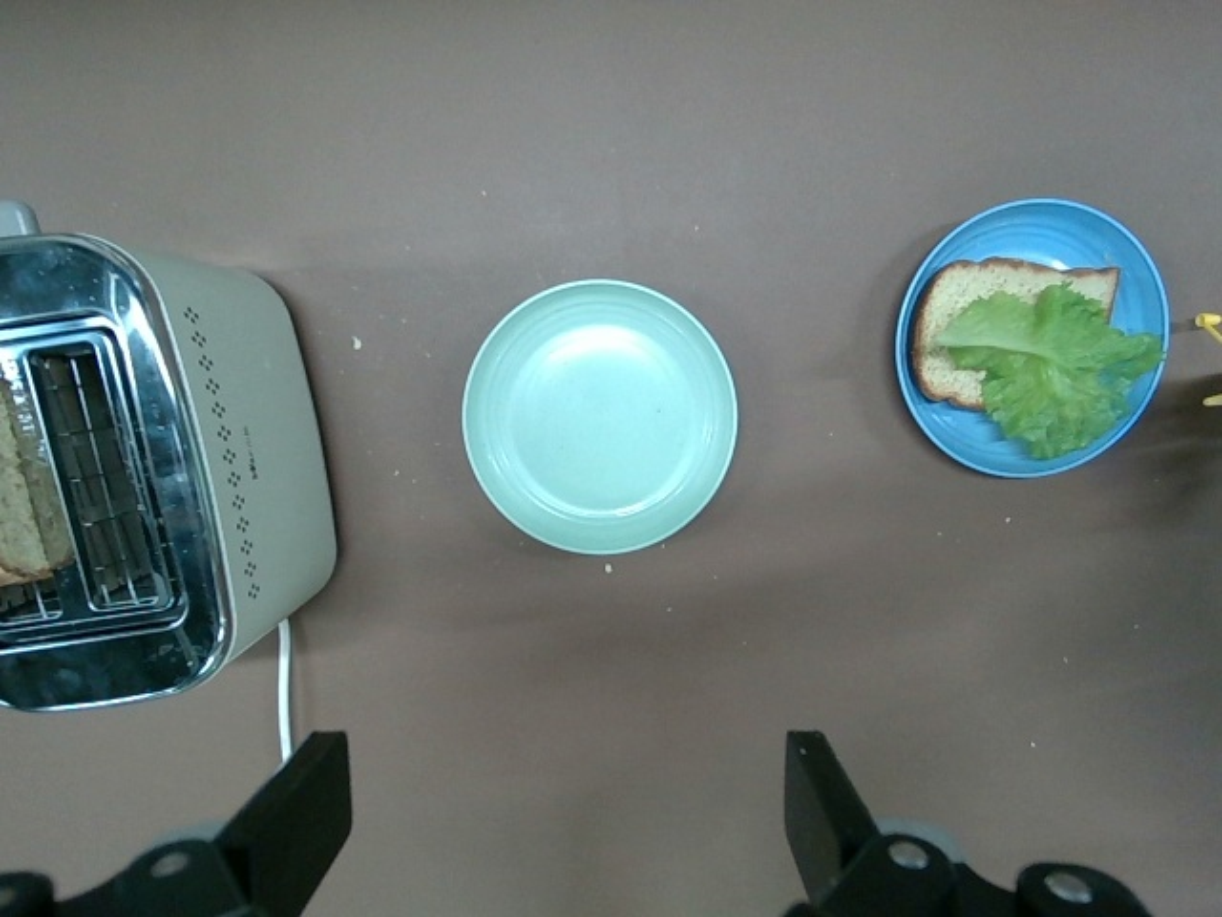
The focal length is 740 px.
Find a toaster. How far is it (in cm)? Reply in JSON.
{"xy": [155, 371], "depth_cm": 37.1}
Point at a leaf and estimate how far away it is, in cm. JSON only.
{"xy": [1062, 371], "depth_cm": 51.2}
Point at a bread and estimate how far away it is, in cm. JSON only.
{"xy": [965, 281], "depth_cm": 52.5}
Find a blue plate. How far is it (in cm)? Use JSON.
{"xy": [1058, 234], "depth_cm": 53.6}
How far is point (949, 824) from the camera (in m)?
0.613
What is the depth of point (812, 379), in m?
0.556
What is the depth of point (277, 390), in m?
0.488
